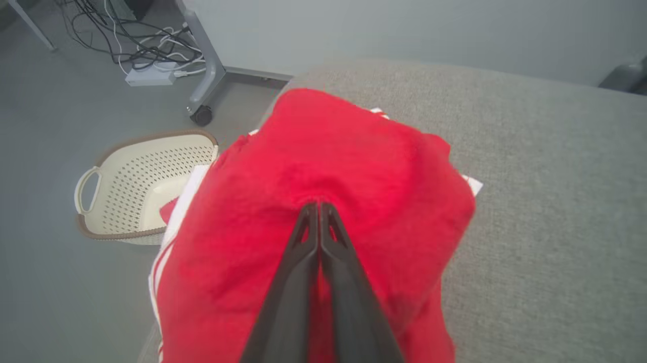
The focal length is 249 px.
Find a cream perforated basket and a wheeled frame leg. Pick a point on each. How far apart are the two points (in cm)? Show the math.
Cream perforated basket: at (136, 186), depth ≈ 62.9 cm
Wheeled frame leg: at (202, 90), depth ≈ 73.7 cm
Offset across the image ≈ 31.4 cm
Depth offset = 73.7 - 62.9 = 10.8 cm
Distance = sqrt(offset across the image^2 + depth offset^2) = sqrt(31.4^2 + 10.8^2) = 33.2 cm
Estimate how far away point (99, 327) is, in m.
0.53
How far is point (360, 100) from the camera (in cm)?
24.9
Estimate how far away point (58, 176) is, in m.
0.75
